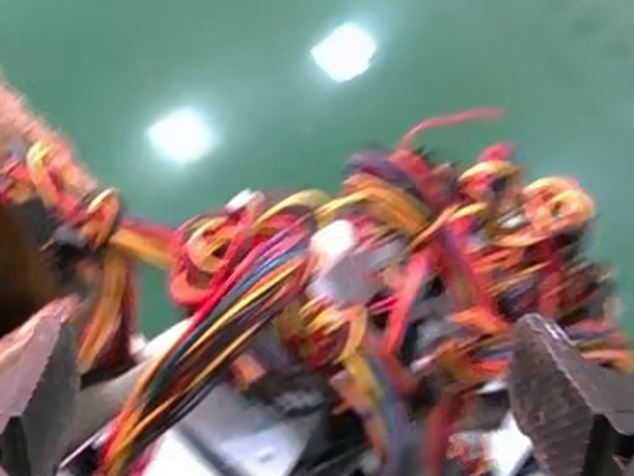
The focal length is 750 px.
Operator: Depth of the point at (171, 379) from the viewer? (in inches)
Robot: Its depth is about 9.9 in.
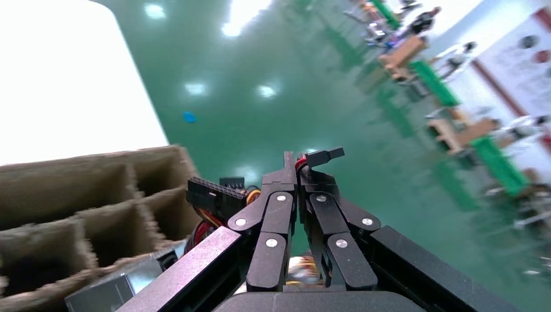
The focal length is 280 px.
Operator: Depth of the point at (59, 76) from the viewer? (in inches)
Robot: Its depth is about 27.0 in.
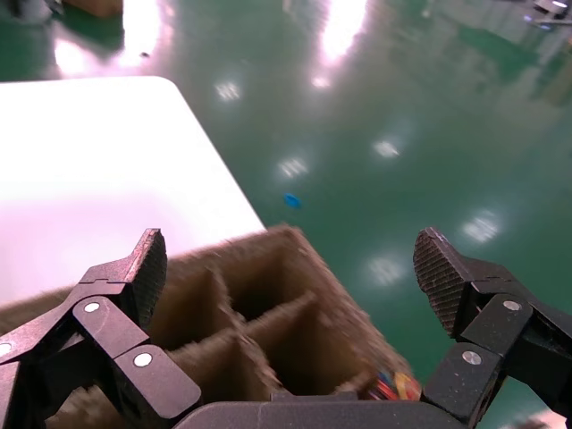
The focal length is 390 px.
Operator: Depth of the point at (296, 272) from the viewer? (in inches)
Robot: Its depth is about 16.9 in.
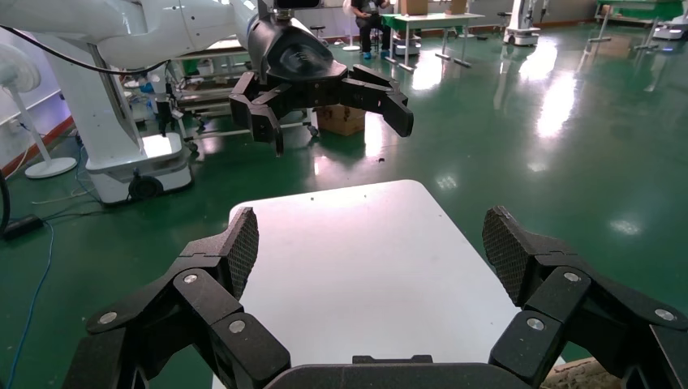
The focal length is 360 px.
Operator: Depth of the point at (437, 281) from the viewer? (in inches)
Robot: Its depth is about 26.8 in.
